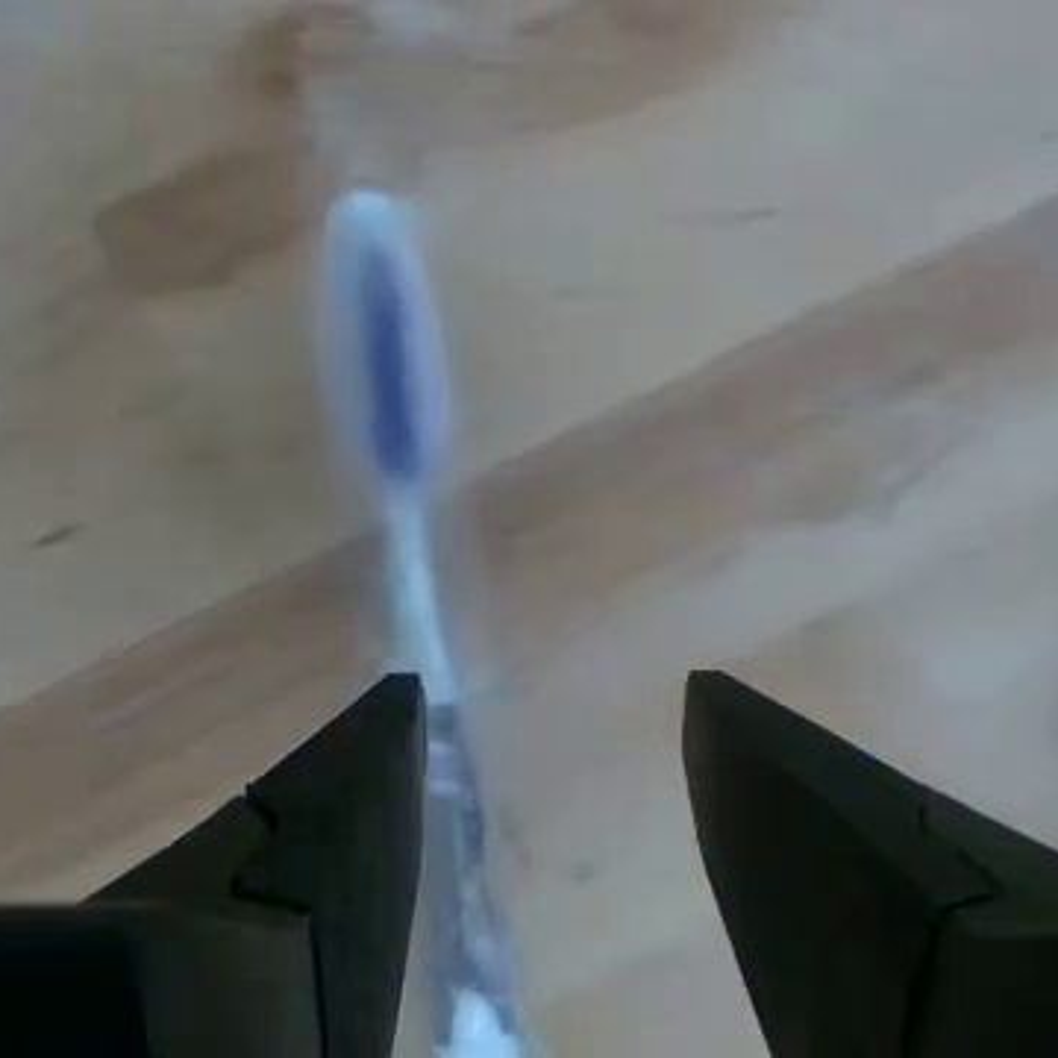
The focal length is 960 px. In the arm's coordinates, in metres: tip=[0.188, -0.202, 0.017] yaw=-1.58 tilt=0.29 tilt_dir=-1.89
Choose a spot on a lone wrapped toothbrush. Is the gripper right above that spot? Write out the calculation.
Lone wrapped toothbrush: at (392, 442)
Spot straight below the gripper: (487, 608)
Offset right in the image ≈ -0.011 m
Offset up in the image ≈ 0.025 m
Image right, in the arm's axes = (cos(yaw), sin(yaw)) = (cos(-1.58), sin(-1.58)) = (-0.009, -1.000)
Image up, in the arm's axes = (-sin(yaw), cos(yaw)) = (1.000, -0.009)
Move = offset right * image right + offset up * image up = -0.011 * (-0.009, -1.000) + 0.025 * (1.000, -0.009) = (0.025, 0.011) m
New position = tip + move = (0.188, -0.202) + (0.025, 0.011) = (0.213, -0.191) m
Length of the move = sqrt(0.025^2 + 0.011^2) = 0.027 m
Lined up (within 0.02 m)? 0.027 >= 0.02, so no
